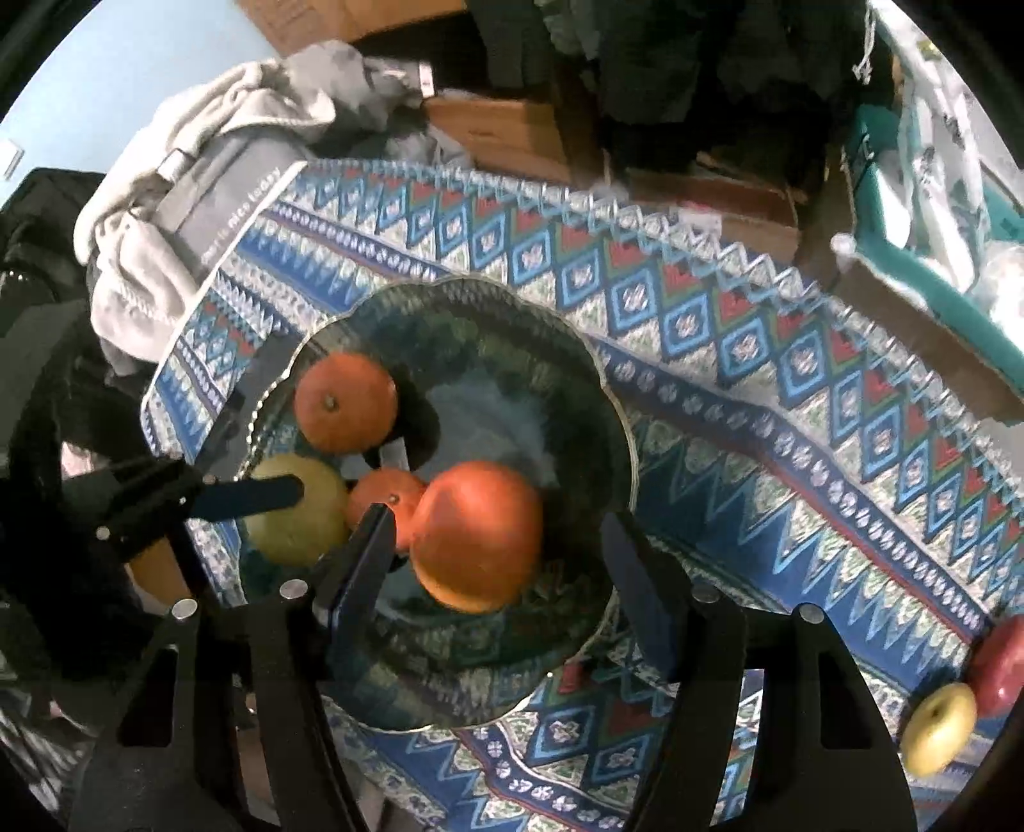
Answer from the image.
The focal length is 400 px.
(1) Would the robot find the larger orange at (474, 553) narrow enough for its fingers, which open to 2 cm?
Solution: Nope
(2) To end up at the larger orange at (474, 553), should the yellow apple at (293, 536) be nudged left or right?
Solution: Right
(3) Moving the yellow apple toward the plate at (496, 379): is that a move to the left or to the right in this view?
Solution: Right
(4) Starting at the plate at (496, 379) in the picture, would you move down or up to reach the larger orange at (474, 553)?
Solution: Down
